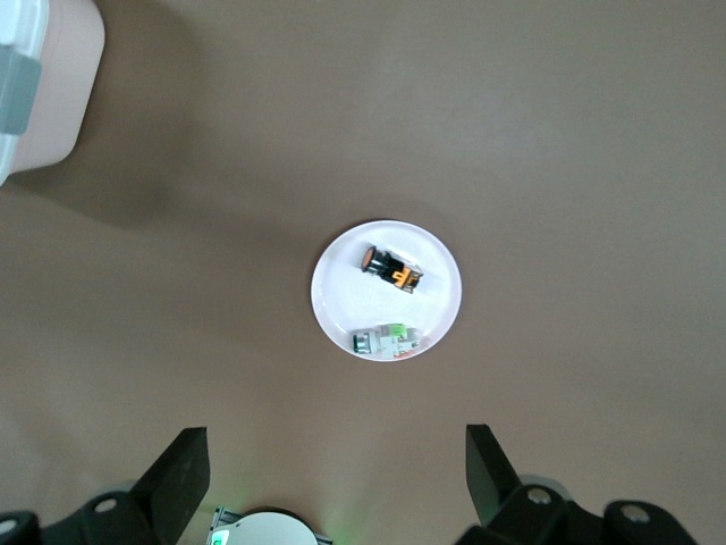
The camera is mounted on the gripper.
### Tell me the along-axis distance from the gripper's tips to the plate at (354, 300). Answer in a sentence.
In the gripper's forward direction, the gap from the tips to the plate at (354, 300) measures 39.9 cm.

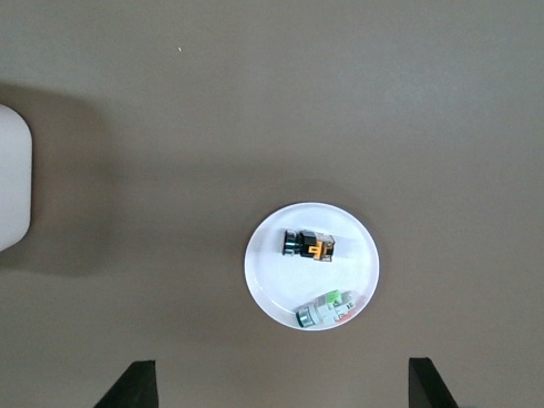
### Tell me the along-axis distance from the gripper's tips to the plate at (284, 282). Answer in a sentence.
In the gripper's forward direction, the gap from the tips to the plate at (284, 282) measures 43.9 cm.

